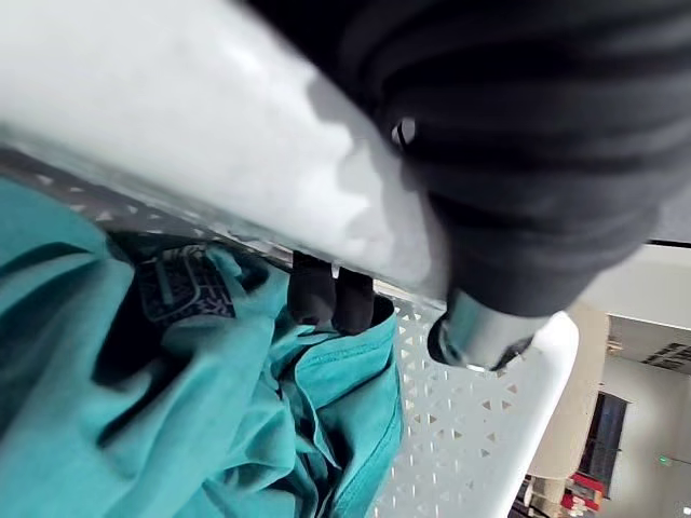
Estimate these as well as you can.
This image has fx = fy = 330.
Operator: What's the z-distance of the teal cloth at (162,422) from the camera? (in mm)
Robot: 97 mm.
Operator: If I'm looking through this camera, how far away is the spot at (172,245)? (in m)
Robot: 0.146 m.
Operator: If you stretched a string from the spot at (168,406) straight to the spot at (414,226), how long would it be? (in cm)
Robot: 8.9 cm.
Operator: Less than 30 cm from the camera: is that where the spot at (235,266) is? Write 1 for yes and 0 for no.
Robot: 1
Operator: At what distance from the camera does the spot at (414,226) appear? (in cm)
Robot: 7.9 cm.
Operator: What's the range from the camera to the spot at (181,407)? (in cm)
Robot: 10.0 cm.
